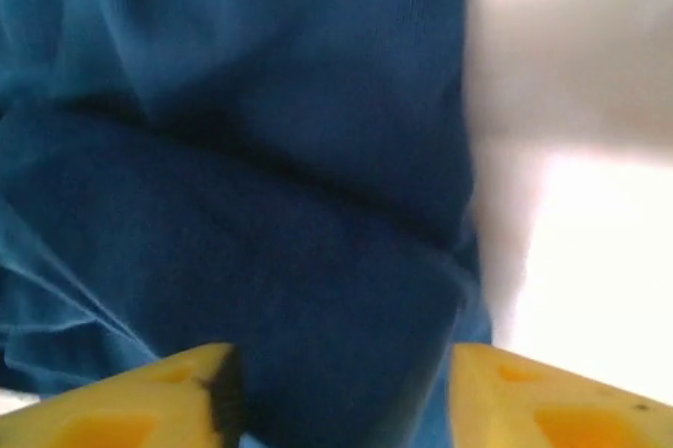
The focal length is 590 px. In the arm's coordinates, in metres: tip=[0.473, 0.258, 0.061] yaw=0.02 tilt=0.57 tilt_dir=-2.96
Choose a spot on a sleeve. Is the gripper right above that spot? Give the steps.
Sleeve: at (311, 293)
Going straight down, the gripper lands at: (388, 313)
Offset right in the image ≈ -0.014 m
Offset up in the image ≈ 0.001 m
Image right, in the arm's axes = (cos(yaw), sin(yaw)) = (cos(0.02), sin(0.02)) = (1.000, 0.020)
Image up, in the arm's axes = (-sin(yaw), cos(yaw)) = (-0.020, 1.000)
Move = offset right × image right + offset up × image up = -0.014 × (1.000, 0.020) + 0.001 × (-0.020, 1.000) = (-0.014, 0.001) m
Target = tip + move = (0.473, 0.258) + (-0.014, 0.001) = (0.459, 0.259) m
Length of the move = √((-0.014)² + 0.001²) = 0.014 m
Lined up (within 0.02 m)? 0.014 < 0.02, so yes
